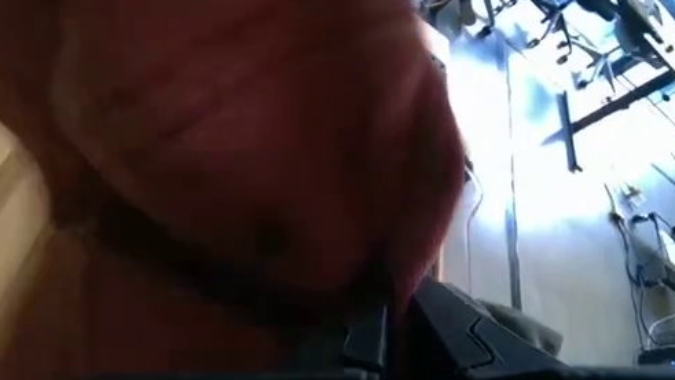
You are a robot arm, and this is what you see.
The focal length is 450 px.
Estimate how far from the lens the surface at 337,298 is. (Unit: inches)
4.3 in

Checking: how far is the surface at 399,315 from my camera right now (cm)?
8.6 cm

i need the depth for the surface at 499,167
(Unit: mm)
2410 mm

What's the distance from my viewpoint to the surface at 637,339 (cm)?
247.9 cm

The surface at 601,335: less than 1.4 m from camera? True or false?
false

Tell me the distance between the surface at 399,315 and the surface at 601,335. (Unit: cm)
270.9 cm

